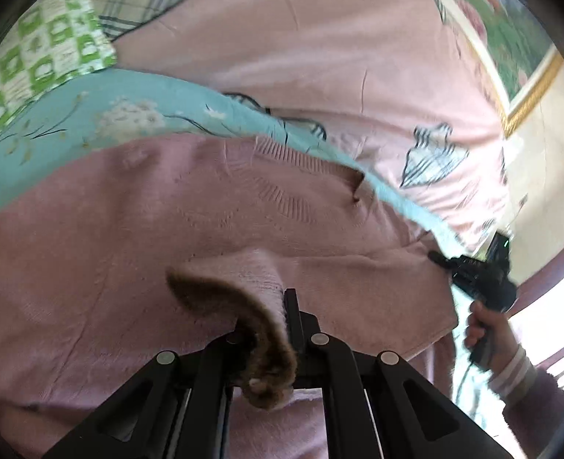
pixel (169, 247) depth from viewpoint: 15 cm
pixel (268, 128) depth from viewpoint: 28 cm
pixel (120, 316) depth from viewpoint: 11 cm
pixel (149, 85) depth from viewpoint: 21 cm
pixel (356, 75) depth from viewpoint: 25 cm
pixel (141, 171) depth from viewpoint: 16 cm
